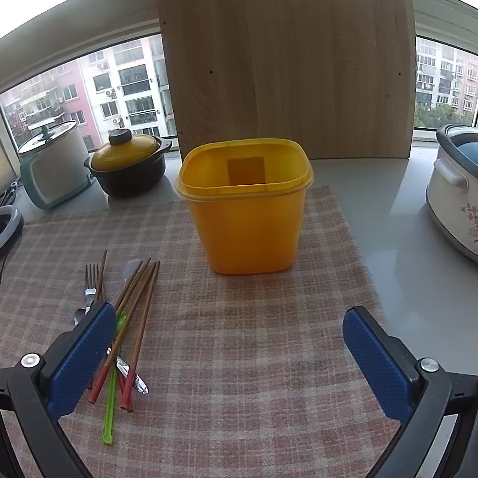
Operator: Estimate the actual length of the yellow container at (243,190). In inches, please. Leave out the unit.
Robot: 6.8
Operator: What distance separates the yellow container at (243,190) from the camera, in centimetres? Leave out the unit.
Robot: 25.6
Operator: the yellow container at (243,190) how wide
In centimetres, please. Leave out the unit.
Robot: 11.9
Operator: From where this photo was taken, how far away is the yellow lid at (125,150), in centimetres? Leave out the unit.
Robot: 49.5
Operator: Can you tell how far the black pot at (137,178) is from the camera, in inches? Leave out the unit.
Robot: 19.9
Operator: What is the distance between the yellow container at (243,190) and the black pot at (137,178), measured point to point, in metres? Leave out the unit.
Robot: 0.320
